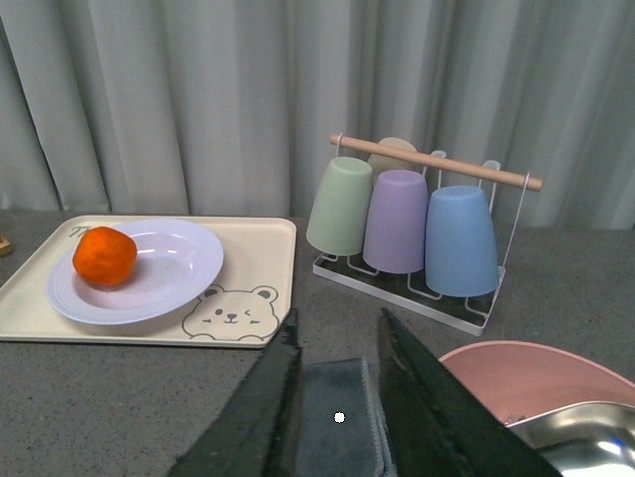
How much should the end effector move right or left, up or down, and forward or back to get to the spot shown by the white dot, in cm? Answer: The fingertips need to go 3.4 centimetres right, 28.4 centimetres down and 17.7 centimetres forward.
